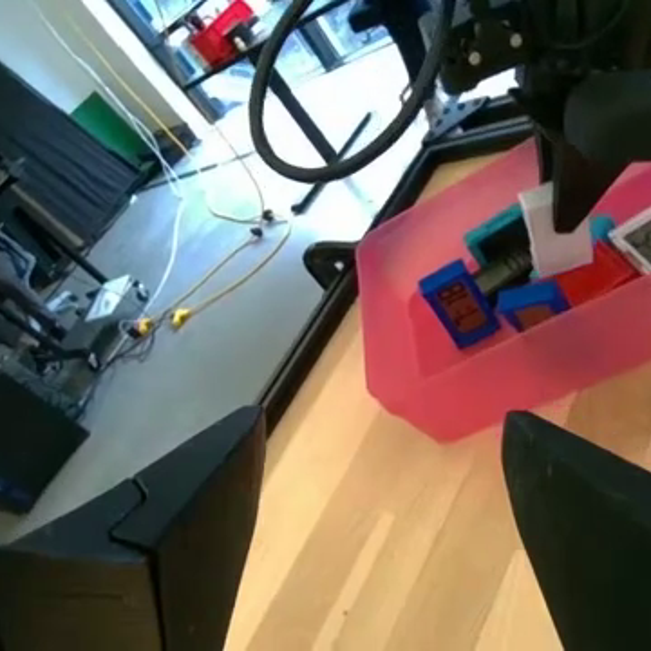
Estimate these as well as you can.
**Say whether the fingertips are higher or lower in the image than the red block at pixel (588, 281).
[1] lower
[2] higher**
1

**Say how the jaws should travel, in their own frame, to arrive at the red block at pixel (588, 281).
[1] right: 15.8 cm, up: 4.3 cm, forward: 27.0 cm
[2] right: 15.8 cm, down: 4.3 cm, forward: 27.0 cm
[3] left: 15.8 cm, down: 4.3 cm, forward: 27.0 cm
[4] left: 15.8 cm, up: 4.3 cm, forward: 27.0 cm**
2

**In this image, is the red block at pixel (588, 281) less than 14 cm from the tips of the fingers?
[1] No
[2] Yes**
1

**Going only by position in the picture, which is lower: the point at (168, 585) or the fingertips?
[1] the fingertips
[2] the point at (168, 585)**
2

